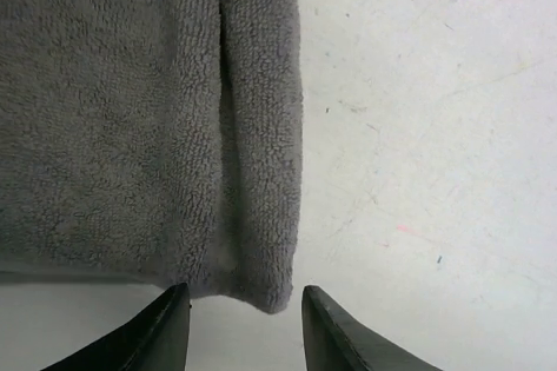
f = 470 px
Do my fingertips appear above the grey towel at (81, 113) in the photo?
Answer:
no
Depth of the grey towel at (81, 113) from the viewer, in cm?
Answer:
15.3 cm
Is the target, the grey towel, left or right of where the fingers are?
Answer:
left
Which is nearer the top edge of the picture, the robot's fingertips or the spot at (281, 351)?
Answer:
the robot's fingertips
